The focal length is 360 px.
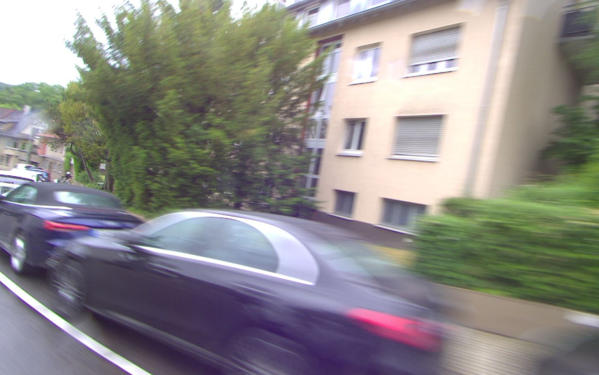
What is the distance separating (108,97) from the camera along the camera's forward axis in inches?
420

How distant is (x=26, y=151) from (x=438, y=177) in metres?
75.0

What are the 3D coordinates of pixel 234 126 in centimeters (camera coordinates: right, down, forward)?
(-169, -154, 960)

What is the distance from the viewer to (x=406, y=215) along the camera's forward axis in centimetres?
1209

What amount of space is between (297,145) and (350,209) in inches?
124

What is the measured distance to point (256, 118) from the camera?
9.61m

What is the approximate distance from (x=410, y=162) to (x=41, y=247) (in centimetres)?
1022

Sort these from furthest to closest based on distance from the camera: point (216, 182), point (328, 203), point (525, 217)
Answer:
point (328, 203) > point (216, 182) > point (525, 217)

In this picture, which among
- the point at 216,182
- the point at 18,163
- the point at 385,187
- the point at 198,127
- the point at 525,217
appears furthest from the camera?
the point at 18,163

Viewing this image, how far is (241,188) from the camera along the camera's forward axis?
11497 mm

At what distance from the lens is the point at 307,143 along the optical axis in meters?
16.6

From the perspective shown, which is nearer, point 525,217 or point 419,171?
point 525,217

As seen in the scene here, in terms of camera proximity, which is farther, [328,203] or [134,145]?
[328,203]

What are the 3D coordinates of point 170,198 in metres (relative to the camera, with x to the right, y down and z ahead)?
(-3.75, 0.31, 10.52)

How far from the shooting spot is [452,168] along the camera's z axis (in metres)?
10.9

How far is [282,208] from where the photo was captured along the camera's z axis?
38.8ft

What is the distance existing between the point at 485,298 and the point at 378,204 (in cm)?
794

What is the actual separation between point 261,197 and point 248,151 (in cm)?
188

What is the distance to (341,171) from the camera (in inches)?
566

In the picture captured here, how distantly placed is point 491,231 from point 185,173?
7826mm

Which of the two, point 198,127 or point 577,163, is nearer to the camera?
point 198,127

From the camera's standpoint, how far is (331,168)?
48.7 feet

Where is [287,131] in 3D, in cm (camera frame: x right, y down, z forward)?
(-40, -185, 1260)
